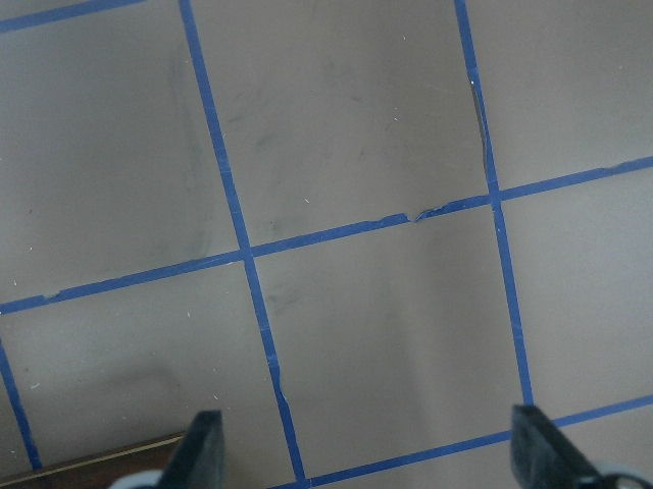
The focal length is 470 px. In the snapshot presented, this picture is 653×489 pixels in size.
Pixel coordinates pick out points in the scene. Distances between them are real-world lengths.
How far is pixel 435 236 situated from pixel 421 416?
0.591 ft

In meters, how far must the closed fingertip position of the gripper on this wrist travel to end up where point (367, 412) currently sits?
0.326

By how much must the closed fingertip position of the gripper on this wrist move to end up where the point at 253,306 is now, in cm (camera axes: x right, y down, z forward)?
(-8.2, -0.1, 28.6)

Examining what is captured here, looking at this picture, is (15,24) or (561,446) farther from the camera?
(15,24)

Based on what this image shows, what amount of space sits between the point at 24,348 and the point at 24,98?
228 mm

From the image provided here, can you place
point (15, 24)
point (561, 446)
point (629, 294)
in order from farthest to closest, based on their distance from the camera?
point (629, 294), point (15, 24), point (561, 446)

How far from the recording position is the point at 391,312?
45.6 centimetres

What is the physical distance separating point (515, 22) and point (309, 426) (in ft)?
1.393

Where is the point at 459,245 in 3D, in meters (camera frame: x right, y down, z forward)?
(0.125, -0.001, 0.450)

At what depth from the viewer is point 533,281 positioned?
0.460m

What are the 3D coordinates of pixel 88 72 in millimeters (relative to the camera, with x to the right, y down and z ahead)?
(-208, -151, 410)

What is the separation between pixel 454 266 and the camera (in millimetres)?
453

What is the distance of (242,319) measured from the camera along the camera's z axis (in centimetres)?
44.8

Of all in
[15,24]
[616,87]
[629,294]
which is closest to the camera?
[15,24]

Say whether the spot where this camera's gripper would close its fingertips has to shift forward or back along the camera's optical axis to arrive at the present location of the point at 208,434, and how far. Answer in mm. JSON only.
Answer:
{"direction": "back", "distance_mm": 31}

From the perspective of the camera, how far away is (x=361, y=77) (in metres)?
0.425

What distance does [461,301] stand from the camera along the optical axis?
1.503ft

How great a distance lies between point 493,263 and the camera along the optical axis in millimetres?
455

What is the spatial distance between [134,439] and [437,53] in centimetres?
46.1

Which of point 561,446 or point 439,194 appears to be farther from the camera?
point 439,194

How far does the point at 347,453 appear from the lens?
0.472 m

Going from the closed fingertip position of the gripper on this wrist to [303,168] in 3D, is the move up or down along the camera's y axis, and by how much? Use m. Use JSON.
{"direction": "up", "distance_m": 0.129}

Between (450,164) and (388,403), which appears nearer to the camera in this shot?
(450,164)

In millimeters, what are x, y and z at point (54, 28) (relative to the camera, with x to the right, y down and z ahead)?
(-234, -188, 404)

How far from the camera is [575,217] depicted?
45.3 centimetres

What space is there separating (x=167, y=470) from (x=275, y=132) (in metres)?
0.351

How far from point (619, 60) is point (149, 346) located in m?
0.512
